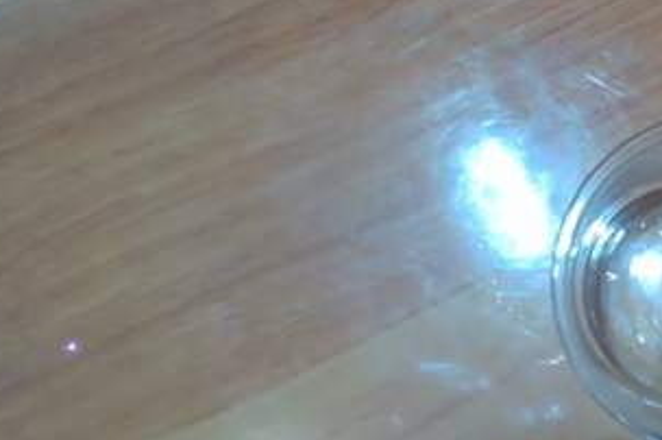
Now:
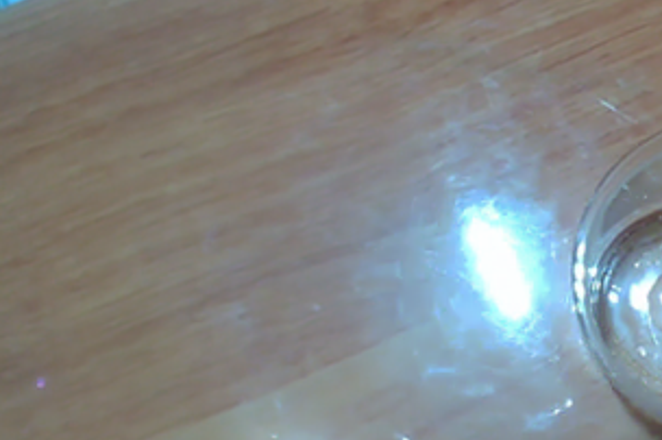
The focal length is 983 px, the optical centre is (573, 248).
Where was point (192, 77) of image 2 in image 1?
[159, 69]
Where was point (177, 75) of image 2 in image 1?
[144, 68]
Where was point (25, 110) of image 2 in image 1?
out of view
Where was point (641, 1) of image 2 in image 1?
out of view
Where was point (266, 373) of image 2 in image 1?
[256, 375]
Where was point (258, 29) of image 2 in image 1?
[224, 15]
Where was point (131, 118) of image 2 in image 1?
[100, 116]
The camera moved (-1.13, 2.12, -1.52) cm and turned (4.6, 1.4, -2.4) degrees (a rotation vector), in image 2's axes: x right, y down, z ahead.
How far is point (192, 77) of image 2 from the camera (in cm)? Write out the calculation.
Same point in image 1: (159, 69)
Lens distortion: small
With the camera's turn undone = (159, 69) rotated by (-4.6, -1.4, 2.4) degrees = (142, 131)
Disparity in y = 131 - 77 = 54 px
Pixels from centre = 131 - 248 = -117 px
Depth = (focal length * move down - pixels from centre * move ahead) / disparity = (983 * 2.12 - (-117) * (-1.52)) / 54 = (2083.96 - 177.84) / 54 = 1906.12 / 54 = 35.3 cm
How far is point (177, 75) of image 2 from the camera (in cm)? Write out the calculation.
Same point in image 1: (144, 68)
Lens distortion: small
With the camera's turn undone = (144, 68) rotated by (-4.6, -1.4, 2.4) degrees = (127, 129)
Disparity in y = 129 - 75 = 54 px
Pixels from centre = 129 - 248 = -119 px
Depth = (focal length * move down - pixels from centre * move ahead) / disparity = (983 * 2.12 - (-119) * (-1.52)) / 54 = (2083.96 - 180.88) / 54 = 1903.08 / 54 = 35.2 cm
